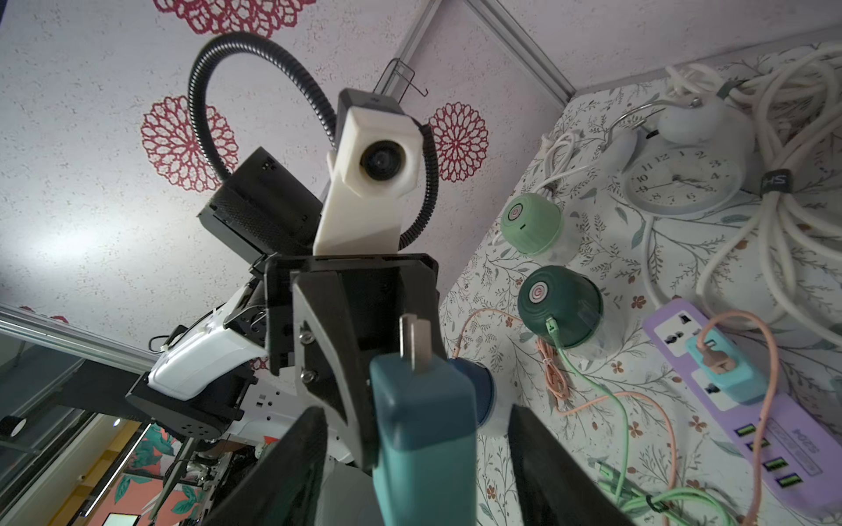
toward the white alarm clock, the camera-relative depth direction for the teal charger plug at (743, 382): farther
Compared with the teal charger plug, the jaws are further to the left in the image.
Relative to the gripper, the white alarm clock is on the right.
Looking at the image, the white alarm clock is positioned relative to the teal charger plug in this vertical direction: up.
